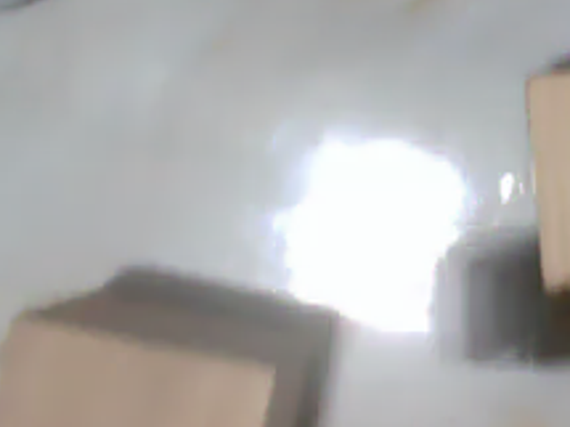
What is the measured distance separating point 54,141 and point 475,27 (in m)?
0.116

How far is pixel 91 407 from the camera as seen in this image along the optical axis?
27.5cm

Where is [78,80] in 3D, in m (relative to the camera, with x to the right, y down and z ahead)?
(-0.053, -0.035, 0.331)

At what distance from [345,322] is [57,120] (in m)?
0.093

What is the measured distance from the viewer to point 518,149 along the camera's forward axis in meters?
0.309

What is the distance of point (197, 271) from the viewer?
329 mm

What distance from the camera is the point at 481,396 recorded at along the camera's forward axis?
0.316 metres

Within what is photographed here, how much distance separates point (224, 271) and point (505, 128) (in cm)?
8.4

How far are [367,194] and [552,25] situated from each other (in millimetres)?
66

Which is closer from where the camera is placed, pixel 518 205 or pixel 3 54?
pixel 518 205

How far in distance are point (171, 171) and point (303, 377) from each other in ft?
0.215

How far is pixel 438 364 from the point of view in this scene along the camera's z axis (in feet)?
1.042

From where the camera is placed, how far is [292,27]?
319 mm

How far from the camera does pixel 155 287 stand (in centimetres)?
33.1

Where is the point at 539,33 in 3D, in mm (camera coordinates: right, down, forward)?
(66, -47, 306)

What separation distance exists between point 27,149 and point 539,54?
0.138m

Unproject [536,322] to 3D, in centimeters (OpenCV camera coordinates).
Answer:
(6.6, 2.9, 31.2)

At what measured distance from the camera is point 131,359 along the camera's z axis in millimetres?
272

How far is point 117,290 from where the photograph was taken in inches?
13.01

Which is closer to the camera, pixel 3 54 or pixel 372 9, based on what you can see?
pixel 372 9
